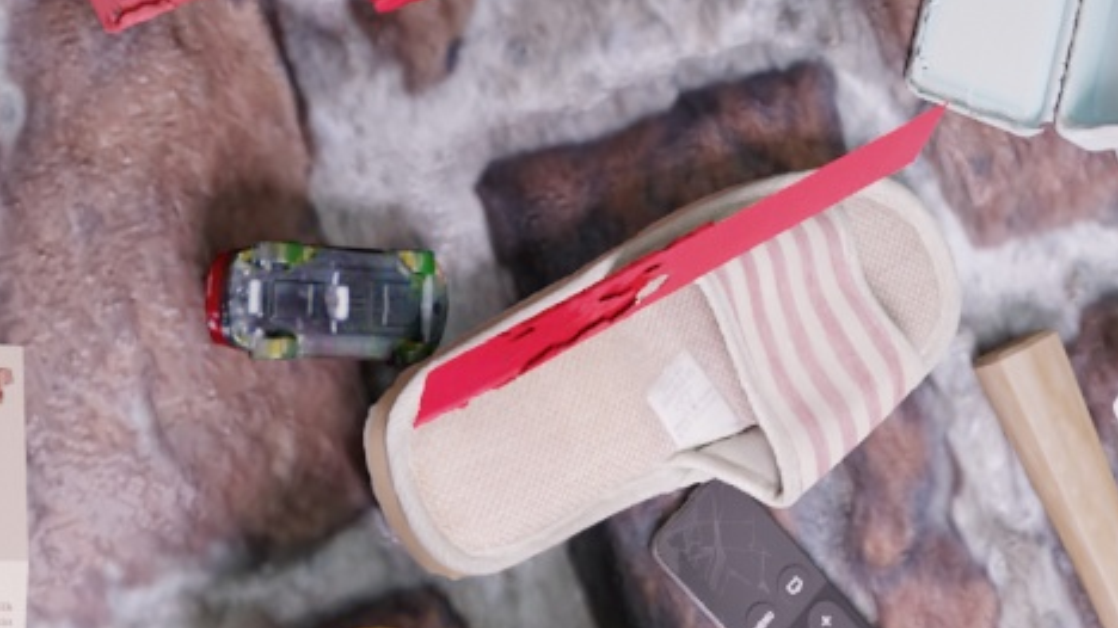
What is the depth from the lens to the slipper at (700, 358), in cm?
81.3
